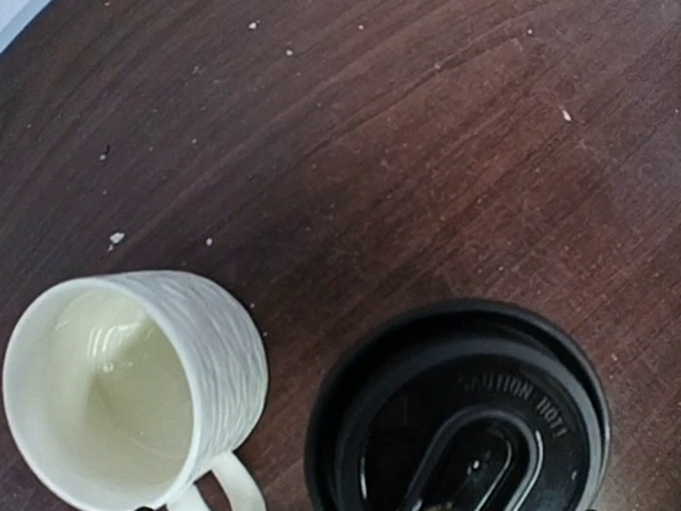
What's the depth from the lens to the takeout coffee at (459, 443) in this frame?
11.3 cm from the camera.
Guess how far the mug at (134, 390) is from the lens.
23.7 cm, roughly.
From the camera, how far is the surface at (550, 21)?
Depth: 24.2 cm.
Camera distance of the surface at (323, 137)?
About 24.5 cm.
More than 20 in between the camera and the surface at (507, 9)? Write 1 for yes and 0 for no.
0
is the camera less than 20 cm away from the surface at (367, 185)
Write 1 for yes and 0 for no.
0
